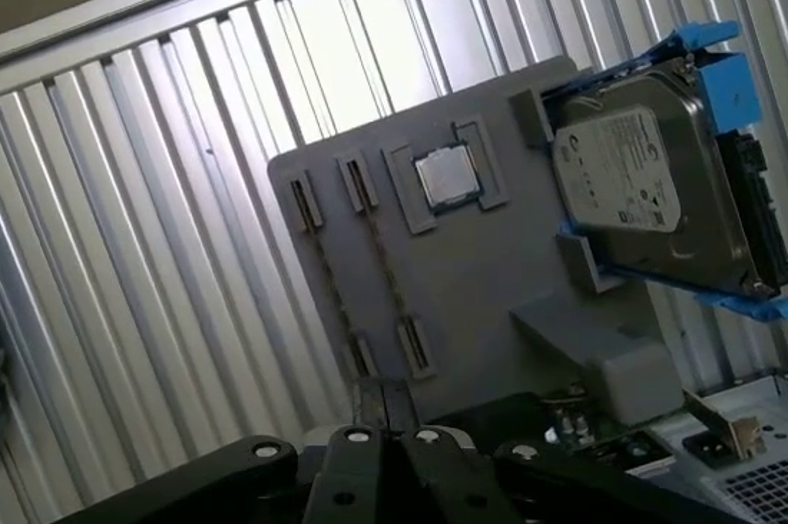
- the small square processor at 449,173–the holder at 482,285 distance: 7.6 centimeters.
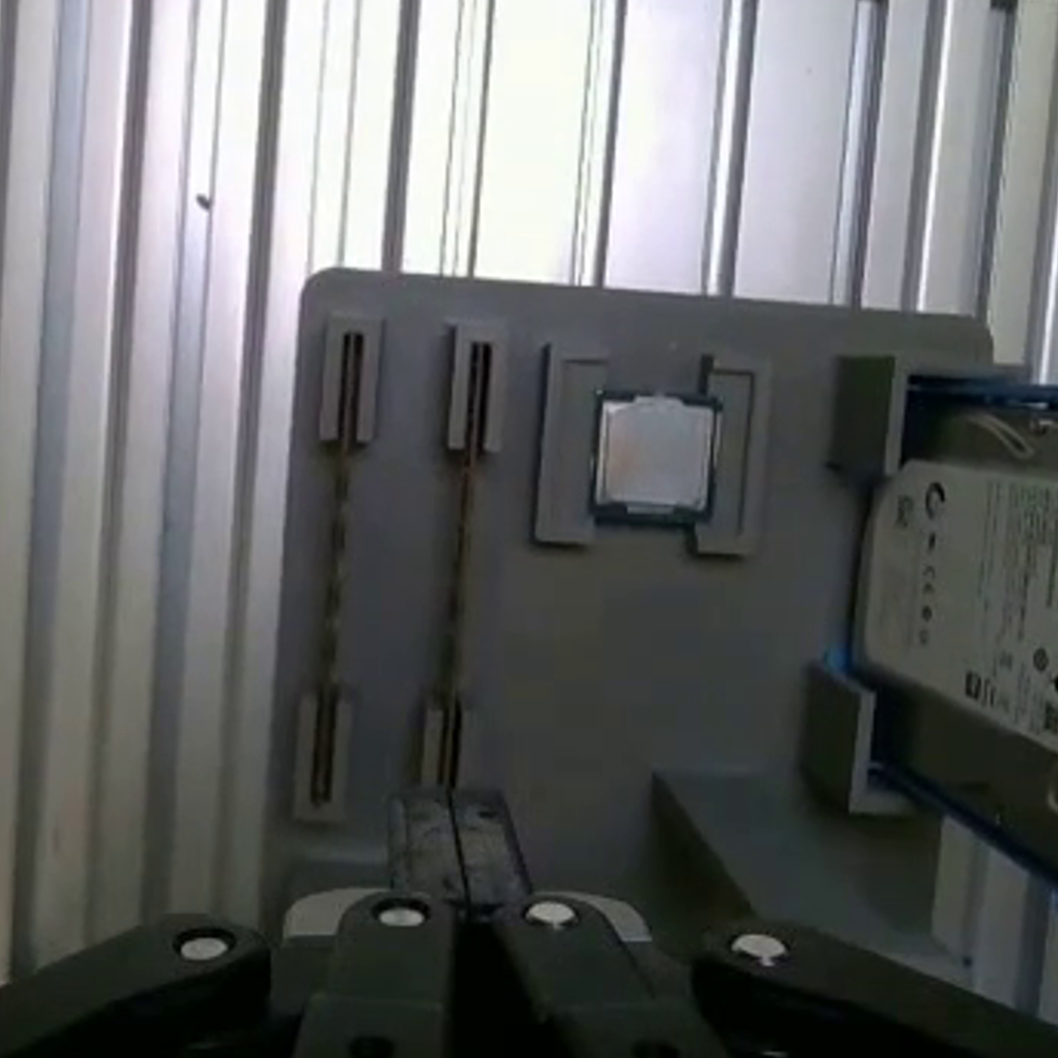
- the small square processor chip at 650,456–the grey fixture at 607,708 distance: 7.8 centimeters.
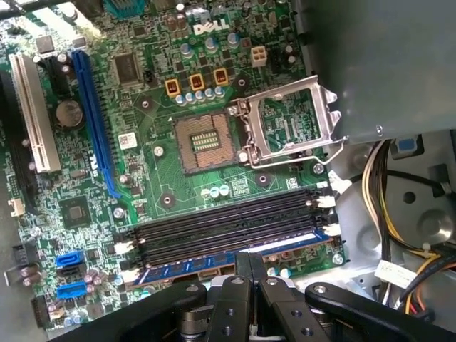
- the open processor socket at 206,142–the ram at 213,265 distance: 9.0 centimeters.
